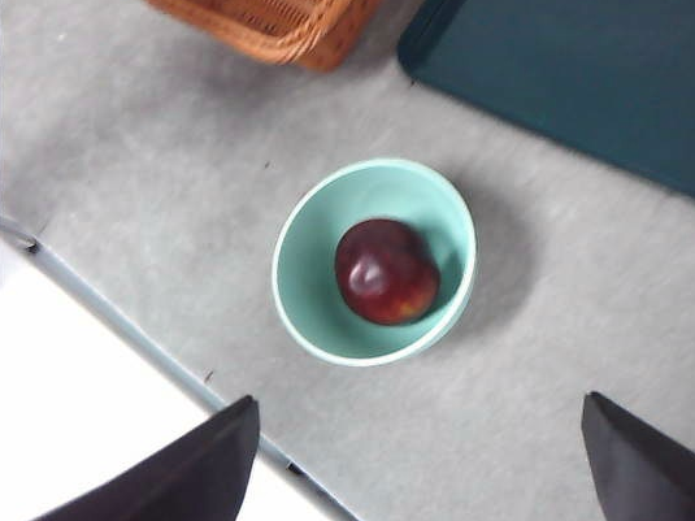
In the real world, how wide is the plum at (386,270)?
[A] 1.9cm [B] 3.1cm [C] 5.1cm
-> [C]
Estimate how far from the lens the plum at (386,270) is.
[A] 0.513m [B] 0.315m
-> [B]
